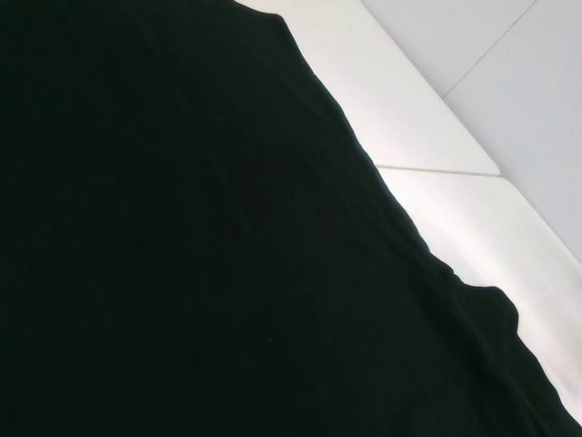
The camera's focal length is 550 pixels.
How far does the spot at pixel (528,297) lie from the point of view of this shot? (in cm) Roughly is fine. 63 cm
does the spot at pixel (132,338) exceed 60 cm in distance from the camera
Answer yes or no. no
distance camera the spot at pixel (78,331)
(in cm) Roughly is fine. 28 cm
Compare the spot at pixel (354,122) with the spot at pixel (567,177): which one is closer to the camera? the spot at pixel (354,122)
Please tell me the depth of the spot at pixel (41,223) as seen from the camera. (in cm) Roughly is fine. 31 cm
